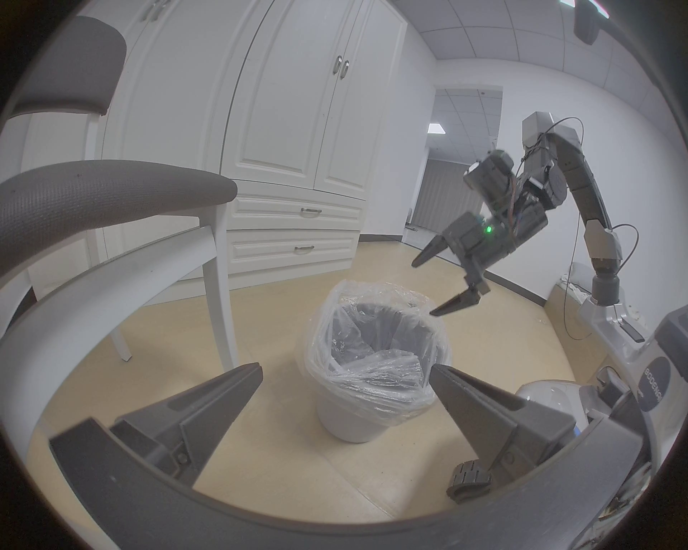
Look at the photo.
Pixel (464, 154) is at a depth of 177.8 in.
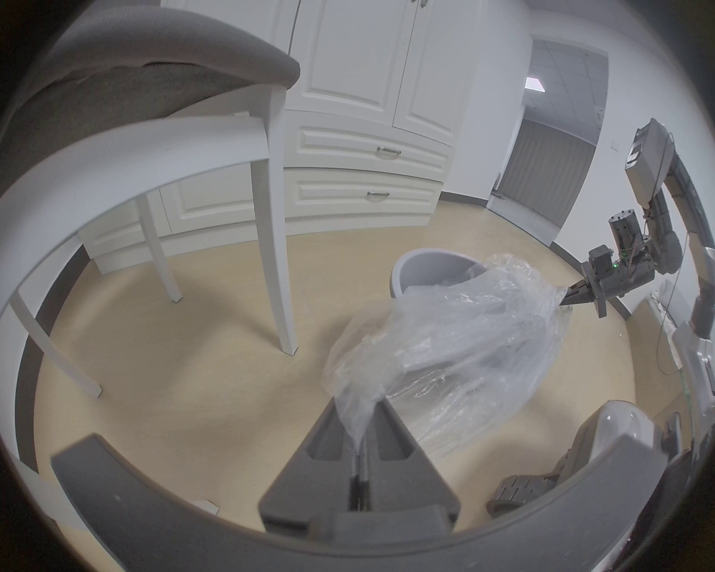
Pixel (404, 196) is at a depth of 32.8 in.
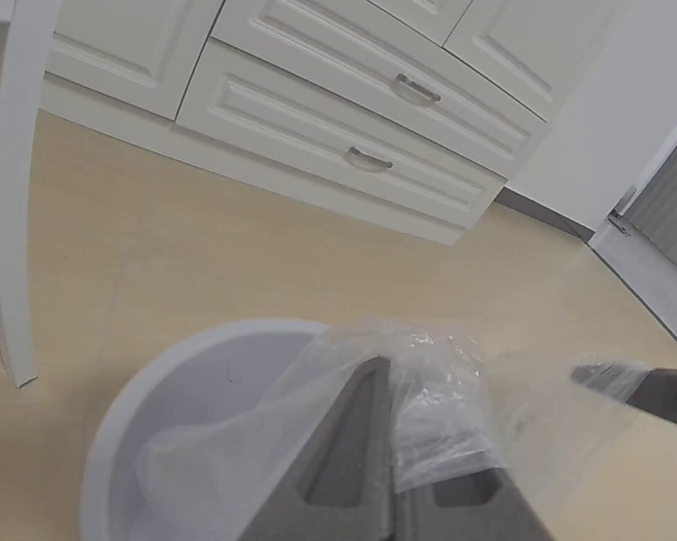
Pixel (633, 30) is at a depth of 43.4 in.
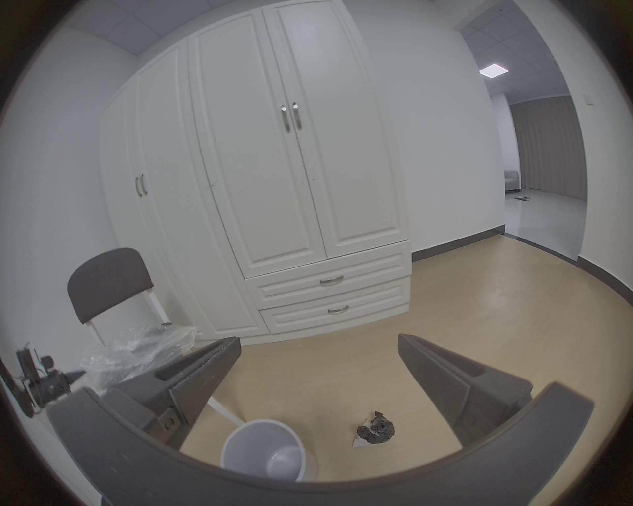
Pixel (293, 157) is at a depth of 23.7 in.
